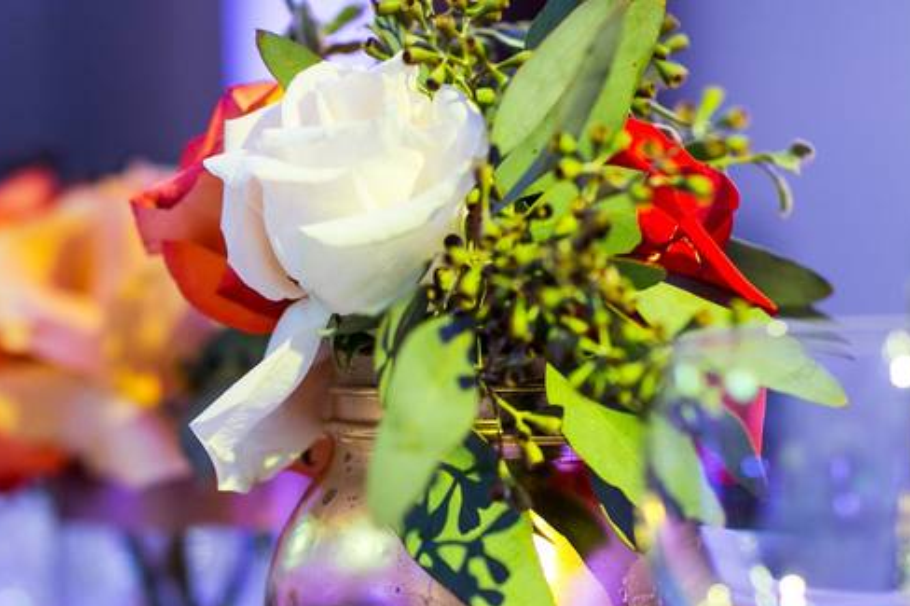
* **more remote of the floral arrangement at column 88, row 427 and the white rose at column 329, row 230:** The floral arrangement.
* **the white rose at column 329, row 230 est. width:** 6 cm.
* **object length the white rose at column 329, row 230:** 11 cm.
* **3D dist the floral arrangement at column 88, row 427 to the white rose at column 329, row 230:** 24 cm.
